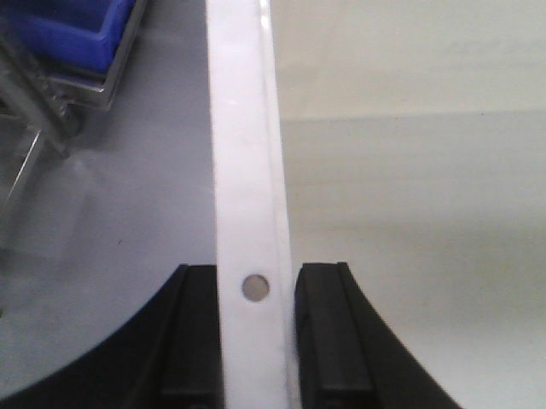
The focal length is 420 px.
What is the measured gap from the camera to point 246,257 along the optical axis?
9.8 centimetres

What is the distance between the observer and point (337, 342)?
0.080 metres

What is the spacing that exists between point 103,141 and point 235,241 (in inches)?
47.31

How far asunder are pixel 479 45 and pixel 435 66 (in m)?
0.027

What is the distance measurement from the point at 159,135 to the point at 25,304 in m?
0.555

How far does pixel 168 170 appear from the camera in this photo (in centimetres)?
119.0

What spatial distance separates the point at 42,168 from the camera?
1175 millimetres

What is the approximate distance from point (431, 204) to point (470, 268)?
5.3cm

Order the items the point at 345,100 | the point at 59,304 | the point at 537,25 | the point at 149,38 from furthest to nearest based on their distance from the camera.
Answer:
the point at 149,38
the point at 59,304
the point at 345,100
the point at 537,25

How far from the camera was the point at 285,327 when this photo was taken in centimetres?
9.5

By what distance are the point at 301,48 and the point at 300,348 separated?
0.663 feet

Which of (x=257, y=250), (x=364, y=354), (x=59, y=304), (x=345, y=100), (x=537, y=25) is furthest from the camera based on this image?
(x=59, y=304)

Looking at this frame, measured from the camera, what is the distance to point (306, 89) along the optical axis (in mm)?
290

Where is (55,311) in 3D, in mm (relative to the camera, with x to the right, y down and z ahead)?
(-515, 312, 1061)

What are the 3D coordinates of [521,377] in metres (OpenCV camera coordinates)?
(0.175, 0.129, 0.285)

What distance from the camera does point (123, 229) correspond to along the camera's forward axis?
43.95 inches

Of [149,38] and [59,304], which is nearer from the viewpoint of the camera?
[59,304]

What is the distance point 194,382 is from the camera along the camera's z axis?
75 mm

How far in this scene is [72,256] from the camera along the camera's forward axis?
3.594 ft

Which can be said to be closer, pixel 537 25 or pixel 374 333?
pixel 374 333

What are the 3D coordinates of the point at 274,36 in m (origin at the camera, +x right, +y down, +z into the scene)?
(0.007, -0.087, 0.247)

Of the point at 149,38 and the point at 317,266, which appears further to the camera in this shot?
the point at 149,38

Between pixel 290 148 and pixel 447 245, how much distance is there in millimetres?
136
